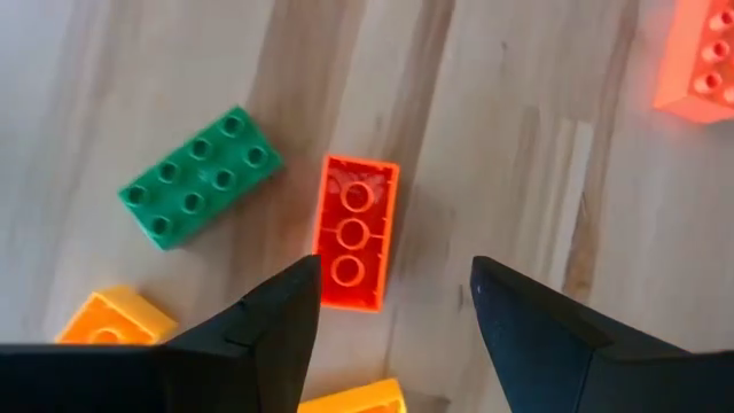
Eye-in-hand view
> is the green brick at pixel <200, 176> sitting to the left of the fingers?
Yes
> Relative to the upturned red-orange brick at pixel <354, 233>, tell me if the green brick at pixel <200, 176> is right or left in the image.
left
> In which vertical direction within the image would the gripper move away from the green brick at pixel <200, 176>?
down
